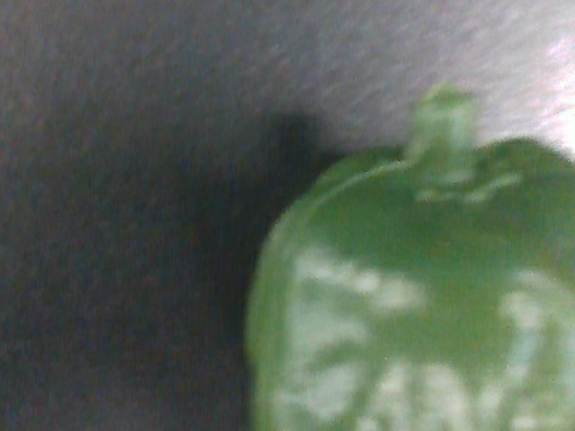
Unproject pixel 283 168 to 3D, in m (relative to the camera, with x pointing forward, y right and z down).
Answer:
(0.135, -0.001, -0.007)

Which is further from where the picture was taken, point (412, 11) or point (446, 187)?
point (412, 11)

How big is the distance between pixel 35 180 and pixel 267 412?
0.176ft

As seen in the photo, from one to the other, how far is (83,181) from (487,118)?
6.1 centimetres

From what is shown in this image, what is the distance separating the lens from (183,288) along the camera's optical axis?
136 millimetres

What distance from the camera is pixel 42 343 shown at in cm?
13.7

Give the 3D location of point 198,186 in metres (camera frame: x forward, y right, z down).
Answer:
(0.135, -0.013, -0.004)

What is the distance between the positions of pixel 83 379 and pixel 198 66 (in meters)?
0.050

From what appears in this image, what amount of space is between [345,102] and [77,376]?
5.7cm

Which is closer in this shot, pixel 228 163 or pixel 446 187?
pixel 446 187

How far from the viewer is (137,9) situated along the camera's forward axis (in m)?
0.133

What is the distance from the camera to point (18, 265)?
136mm

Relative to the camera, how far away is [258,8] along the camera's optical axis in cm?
13.3

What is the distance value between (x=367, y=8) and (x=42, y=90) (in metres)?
0.050

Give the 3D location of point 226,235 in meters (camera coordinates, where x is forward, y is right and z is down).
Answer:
(0.136, -0.009, 0.003)

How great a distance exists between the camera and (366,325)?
99 millimetres

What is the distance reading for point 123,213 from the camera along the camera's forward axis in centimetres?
13.5

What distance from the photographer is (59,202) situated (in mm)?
135

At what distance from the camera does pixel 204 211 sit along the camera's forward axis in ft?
0.444

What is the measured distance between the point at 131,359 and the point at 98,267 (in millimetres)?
15
